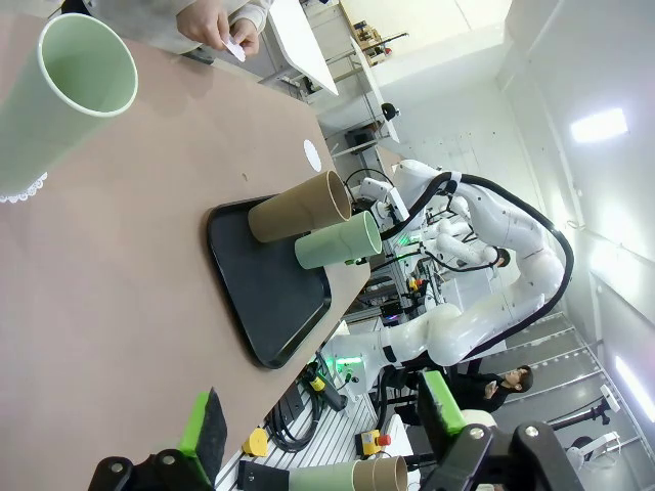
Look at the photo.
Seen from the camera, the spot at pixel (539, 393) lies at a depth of 306.0 cm.
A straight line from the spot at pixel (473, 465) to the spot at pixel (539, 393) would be 390.0 cm long.
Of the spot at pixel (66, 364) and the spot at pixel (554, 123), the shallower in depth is the spot at pixel (66, 364).
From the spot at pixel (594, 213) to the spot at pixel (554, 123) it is 108.7 cm.
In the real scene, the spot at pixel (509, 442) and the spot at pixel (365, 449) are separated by 108.9 cm, point to point.
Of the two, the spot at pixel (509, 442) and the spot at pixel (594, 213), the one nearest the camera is the spot at pixel (509, 442).
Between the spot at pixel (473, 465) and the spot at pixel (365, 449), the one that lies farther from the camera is the spot at pixel (365, 449).
